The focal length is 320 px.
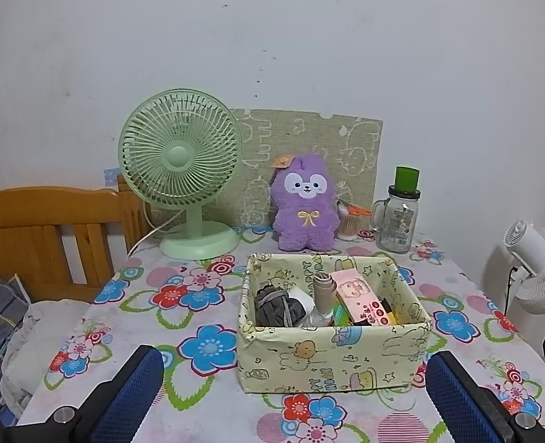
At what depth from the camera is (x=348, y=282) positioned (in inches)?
13.82

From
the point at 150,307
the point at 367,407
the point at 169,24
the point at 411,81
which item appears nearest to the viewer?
the point at 367,407

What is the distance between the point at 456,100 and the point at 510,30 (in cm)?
34.0

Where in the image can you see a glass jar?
(400, 220)

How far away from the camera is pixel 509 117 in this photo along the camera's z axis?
69.7 centimetres

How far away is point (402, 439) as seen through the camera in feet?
0.802

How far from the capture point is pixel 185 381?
0.323 meters

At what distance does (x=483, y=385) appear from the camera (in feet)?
0.971

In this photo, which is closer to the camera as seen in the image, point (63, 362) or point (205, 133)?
point (63, 362)

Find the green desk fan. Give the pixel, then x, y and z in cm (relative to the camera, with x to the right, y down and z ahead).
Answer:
(182, 167), at (-15.0, -9.2, 50.9)

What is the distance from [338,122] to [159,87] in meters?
0.434

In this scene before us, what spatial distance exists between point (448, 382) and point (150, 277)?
0.541 m

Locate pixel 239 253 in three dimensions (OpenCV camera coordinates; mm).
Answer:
(-67, 65, 646)

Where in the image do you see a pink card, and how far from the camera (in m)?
(362, 303), 0.325 m

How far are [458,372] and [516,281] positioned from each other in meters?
0.890

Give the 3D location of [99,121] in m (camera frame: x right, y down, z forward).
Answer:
(-0.435, -0.261, 0.685)

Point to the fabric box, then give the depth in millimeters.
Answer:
[333, 354], 282 millimeters

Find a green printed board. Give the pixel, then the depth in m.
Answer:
(356, 146), 0.735 m

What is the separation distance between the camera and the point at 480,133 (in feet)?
2.351

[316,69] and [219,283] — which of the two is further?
[316,69]

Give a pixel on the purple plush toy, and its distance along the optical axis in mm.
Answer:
(305, 208), 653 mm

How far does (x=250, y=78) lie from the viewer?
2.216ft

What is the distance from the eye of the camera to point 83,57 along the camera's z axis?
0.623 meters
